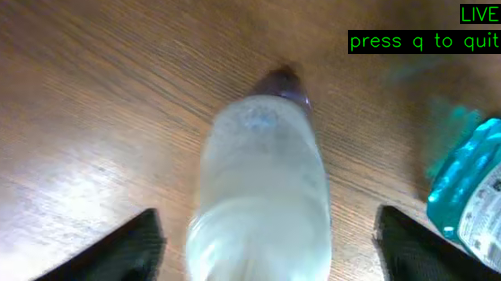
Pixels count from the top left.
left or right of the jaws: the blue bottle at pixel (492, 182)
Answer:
Right
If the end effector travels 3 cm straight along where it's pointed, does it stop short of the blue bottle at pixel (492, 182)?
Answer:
Yes
